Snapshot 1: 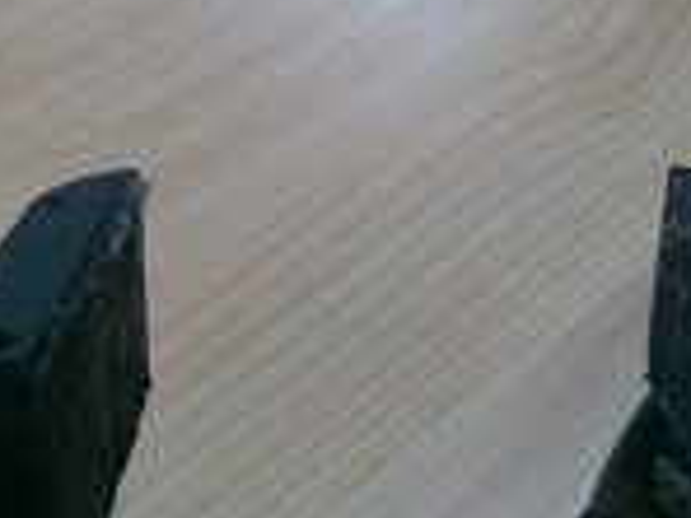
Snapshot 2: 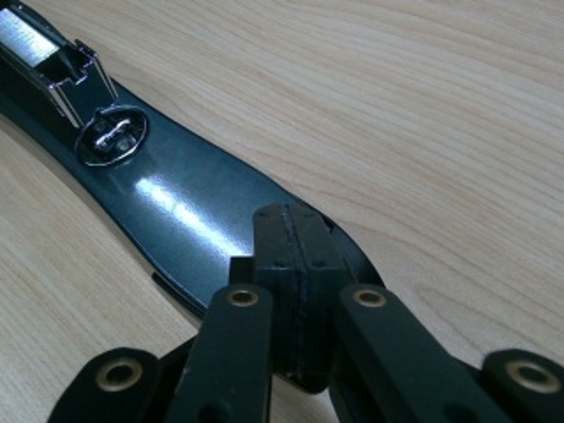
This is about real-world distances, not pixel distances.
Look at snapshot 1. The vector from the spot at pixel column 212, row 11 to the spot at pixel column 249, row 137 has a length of 7.4 centimeters.
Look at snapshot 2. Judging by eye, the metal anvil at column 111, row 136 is 13.4 centimeters from the camera.
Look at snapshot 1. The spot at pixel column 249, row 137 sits 34.2 centimeters from the camera.
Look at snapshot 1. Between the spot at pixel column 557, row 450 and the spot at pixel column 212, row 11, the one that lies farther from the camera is the spot at pixel column 212, row 11.
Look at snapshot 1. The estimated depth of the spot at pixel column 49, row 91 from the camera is 38.1 centimeters.
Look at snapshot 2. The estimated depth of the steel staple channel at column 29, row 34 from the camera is 12.3 centimeters.
